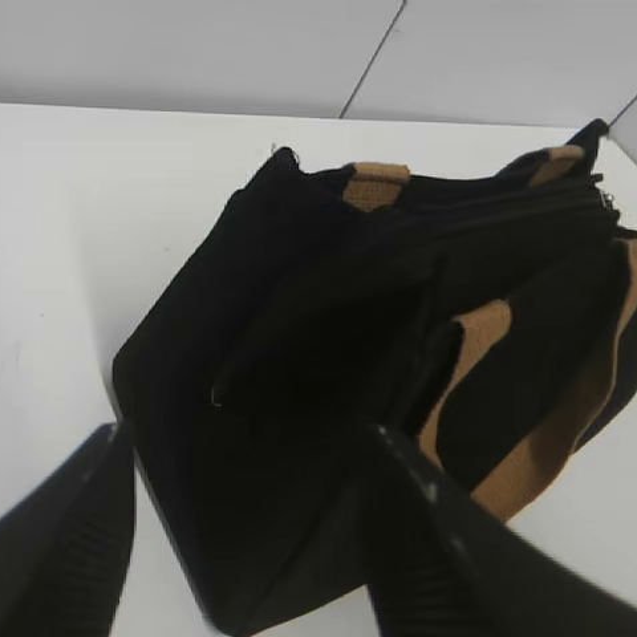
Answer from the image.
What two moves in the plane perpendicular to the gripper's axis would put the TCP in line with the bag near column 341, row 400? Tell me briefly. Move 3.4 cm to the right and 4.2 cm down.
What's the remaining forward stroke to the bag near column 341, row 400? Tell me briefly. The bag near column 341, row 400: 9.8 cm.
